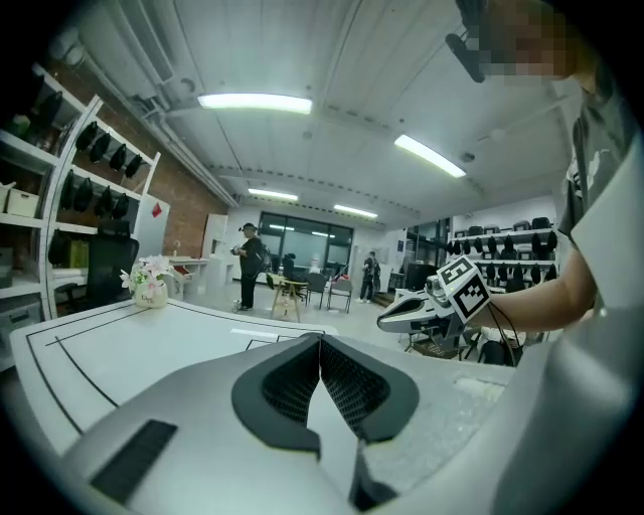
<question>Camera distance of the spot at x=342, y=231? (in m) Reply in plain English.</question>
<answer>Approximately 4.59m.</answer>
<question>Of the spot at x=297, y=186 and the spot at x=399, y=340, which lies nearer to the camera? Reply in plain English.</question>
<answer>The spot at x=399, y=340, I think.</answer>
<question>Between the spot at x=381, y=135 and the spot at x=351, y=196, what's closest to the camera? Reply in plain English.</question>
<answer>Closer: the spot at x=381, y=135</answer>
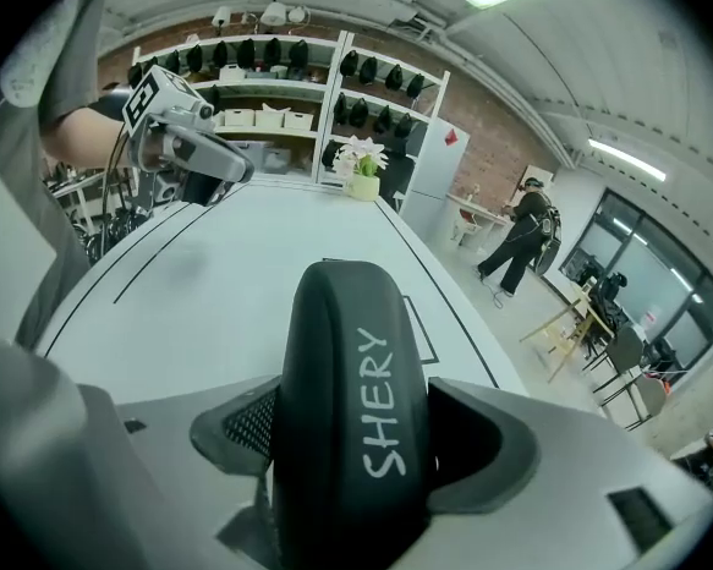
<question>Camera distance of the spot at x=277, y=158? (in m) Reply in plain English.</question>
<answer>Approximately 1.46m.</answer>
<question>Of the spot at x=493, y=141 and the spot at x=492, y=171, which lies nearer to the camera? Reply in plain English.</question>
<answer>The spot at x=493, y=141, I think.</answer>
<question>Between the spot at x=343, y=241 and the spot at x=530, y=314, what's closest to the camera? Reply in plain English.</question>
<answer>Closer: the spot at x=343, y=241</answer>
